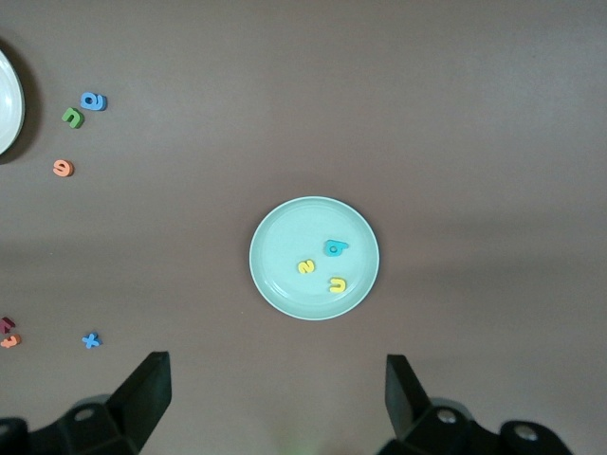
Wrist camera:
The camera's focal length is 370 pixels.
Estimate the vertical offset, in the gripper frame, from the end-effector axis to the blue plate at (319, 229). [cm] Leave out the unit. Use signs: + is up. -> 1.1
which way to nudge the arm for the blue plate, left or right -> right
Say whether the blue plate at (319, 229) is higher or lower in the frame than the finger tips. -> higher
